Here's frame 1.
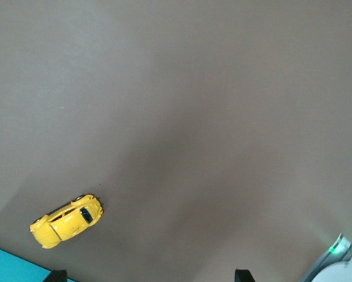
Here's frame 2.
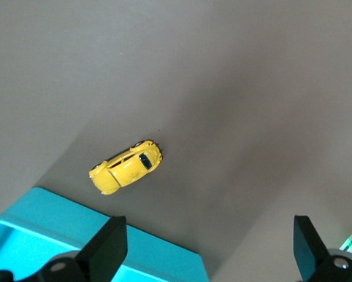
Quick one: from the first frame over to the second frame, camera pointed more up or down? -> down
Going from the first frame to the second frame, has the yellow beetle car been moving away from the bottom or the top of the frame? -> the bottom
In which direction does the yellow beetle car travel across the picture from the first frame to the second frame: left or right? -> right
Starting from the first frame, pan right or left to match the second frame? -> left
